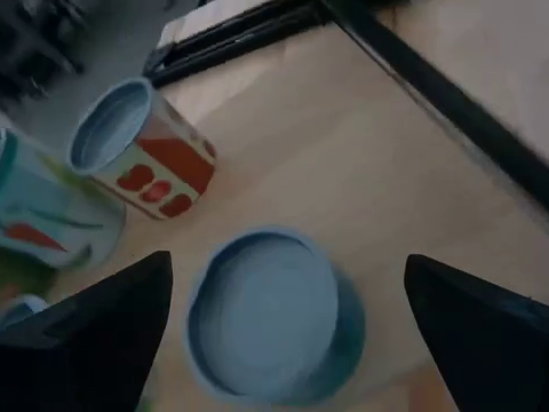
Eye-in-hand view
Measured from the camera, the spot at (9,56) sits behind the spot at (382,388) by 2.788 meters.
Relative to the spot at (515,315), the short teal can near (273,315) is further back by 0.065 meters.
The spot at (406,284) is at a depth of 0.110 meters.
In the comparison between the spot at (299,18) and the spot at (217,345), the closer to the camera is the spot at (217,345).
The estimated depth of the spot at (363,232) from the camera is 0.165 meters.
